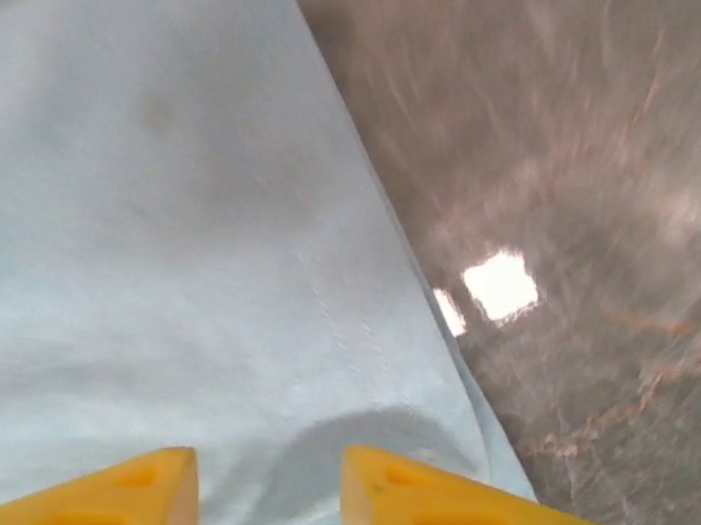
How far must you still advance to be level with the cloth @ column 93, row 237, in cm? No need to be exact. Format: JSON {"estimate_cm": 5}
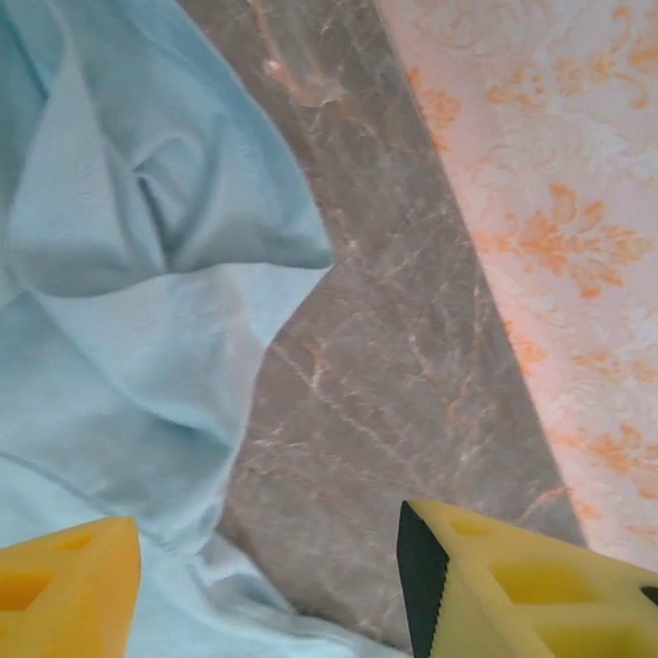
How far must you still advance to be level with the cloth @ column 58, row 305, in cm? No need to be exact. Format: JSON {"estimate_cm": 7}
